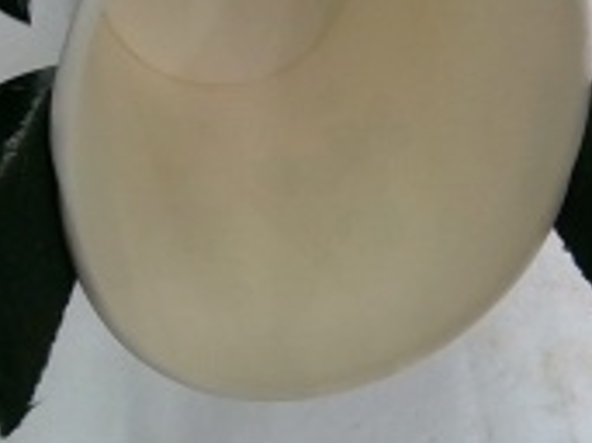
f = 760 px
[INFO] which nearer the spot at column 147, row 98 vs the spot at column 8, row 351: The spot at column 8, row 351
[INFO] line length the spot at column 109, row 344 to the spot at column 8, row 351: 0.109 meters
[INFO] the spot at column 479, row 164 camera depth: 0.111 meters
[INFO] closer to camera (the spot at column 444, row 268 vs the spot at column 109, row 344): The spot at column 444, row 268
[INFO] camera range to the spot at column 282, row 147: 0.131 meters
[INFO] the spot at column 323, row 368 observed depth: 0.105 meters
